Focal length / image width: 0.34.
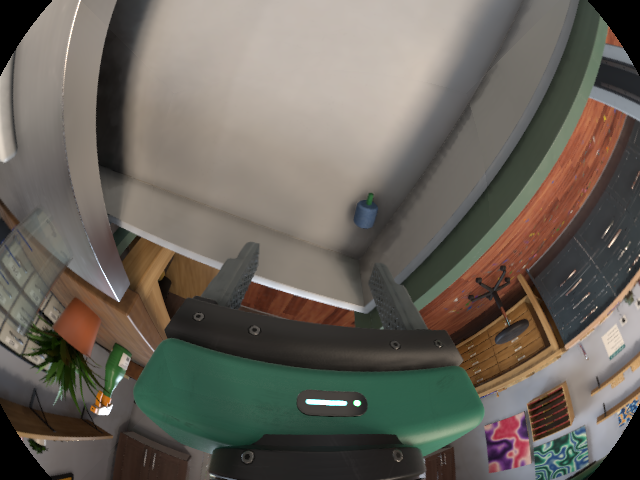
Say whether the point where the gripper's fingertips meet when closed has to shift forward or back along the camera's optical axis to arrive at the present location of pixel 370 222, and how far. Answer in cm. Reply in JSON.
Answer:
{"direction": "forward", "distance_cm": 6.9}

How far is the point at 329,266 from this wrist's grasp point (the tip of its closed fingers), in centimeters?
10.7

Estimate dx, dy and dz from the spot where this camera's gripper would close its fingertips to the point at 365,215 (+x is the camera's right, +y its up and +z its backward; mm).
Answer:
(51, 45, -62)

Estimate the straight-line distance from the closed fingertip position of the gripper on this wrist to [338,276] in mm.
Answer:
105

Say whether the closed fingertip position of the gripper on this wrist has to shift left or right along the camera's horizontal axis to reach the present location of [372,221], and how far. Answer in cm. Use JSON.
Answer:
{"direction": "right", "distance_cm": 6.1}

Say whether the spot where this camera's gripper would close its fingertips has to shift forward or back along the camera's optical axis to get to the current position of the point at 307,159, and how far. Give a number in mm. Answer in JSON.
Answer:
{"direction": "forward", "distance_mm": 48}

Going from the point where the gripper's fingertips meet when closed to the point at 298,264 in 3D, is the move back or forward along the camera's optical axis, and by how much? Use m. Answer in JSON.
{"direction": "forward", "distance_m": 0.085}

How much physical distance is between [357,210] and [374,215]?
0.019 m

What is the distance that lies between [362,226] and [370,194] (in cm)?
3.7

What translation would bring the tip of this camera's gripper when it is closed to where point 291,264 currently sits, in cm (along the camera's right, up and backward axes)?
(-3.0, -0.9, -8.1)

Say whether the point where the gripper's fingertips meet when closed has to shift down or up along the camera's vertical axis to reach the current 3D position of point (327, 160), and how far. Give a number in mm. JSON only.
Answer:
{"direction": "up", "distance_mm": 100}

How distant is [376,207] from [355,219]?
0.090 ft

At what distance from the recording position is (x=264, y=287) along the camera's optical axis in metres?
1.610

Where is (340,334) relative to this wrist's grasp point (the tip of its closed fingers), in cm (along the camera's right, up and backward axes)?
(1.0, -1.5, 9.2)

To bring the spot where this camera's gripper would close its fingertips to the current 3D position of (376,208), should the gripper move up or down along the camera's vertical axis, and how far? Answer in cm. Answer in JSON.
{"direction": "up", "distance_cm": 5.3}

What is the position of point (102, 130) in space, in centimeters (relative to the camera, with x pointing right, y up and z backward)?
(-31.0, 15.6, -16.6)

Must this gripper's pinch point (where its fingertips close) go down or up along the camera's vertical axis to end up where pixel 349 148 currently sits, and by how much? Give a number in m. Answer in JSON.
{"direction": "up", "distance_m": 0.110}

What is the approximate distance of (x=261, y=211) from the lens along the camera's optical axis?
255 millimetres

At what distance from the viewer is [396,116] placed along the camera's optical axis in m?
0.177

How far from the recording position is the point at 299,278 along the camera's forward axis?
234 mm
